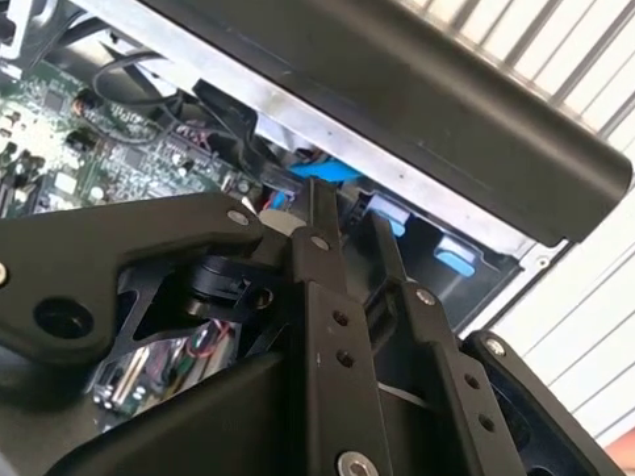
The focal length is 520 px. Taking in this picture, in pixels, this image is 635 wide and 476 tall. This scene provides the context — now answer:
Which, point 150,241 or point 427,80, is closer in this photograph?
point 150,241

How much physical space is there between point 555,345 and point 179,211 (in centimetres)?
37.8

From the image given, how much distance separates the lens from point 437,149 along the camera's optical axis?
168mm

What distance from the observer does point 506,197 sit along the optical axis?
0.571ft

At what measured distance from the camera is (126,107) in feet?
1.097

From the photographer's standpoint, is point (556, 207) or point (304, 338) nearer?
point (304, 338)

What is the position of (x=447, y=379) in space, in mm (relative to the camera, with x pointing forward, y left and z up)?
(94, -24, -26)

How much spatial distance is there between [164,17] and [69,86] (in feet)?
0.679

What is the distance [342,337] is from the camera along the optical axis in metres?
0.091

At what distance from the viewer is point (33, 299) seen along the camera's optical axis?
70 mm

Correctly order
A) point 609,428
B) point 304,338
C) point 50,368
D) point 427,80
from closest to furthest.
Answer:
point 50,368 < point 304,338 < point 427,80 < point 609,428

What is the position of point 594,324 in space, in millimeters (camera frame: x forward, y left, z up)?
(389, -210, -65)

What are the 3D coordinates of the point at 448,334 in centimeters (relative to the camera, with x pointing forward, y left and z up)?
(11.5, -2.9, -2.1)

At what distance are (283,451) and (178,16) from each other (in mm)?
135

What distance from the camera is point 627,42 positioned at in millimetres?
290

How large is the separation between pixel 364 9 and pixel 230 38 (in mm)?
42

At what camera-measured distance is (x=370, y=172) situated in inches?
6.94

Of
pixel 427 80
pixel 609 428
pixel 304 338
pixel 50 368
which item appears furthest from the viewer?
pixel 609 428

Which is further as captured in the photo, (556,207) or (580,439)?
(556,207)

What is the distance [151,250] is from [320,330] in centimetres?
3.2

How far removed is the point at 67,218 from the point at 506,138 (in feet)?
0.435

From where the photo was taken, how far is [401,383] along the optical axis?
108mm

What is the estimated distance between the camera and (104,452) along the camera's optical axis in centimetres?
6.3
